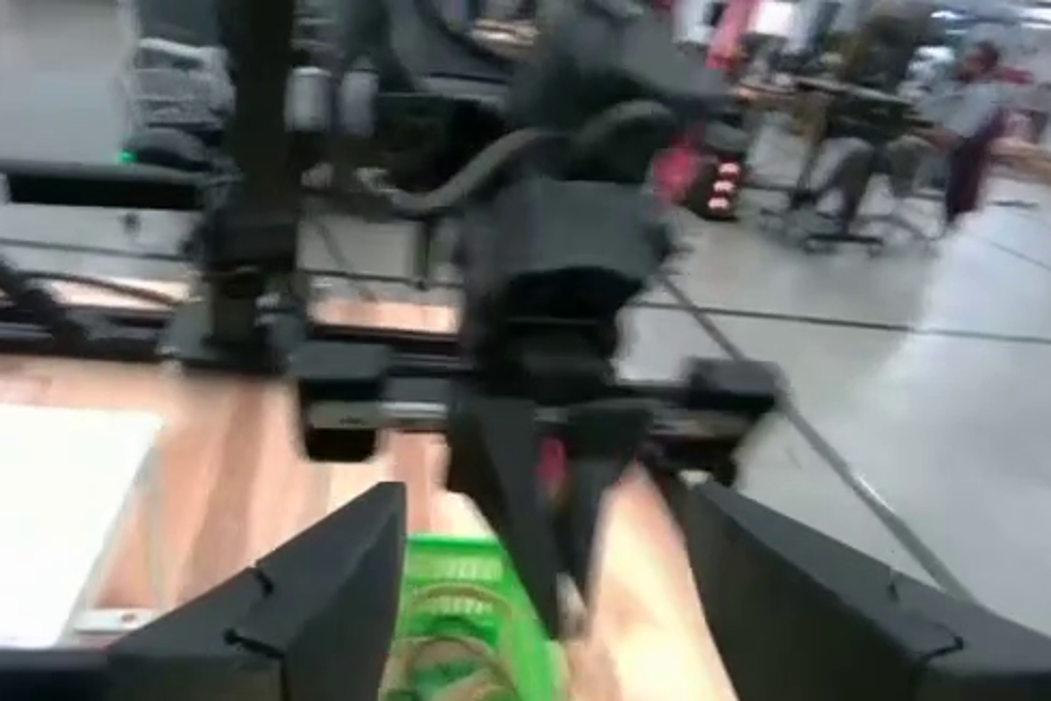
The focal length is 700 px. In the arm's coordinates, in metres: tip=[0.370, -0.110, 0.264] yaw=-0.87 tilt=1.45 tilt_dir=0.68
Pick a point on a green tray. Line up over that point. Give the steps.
Green tray: pixel (445, 560)
Spot straight below the gripper: below the picture
Offset right in the picture ≈ 0.005 m
Offset up in the picture ≈ 0.240 m
Picture right, in the arm's axes = (cos(yaw), sin(yaw)) = (cos(-0.87), sin(-0.87)) = (0.645, -0.764)
Picture up, in the arm's axes = (-sin(yaw), cos(yaw)) = (0.764, 0.645)
Move = offset right × picture right + offset up × picture up = 0.005 × (0.645, -0.764) + 0.240 × (0.764, 0.645) = (0.187, 0.151) m
Target = tip + move = (0.370, -0.110) + (0.187, 0.151) = (0.557, 0.041) m
Length of the move = √(0.187² + 0.151²) = 0.240 m
Already lined up (within 0.02 m)? 0.240 ≥ 0.02, so no
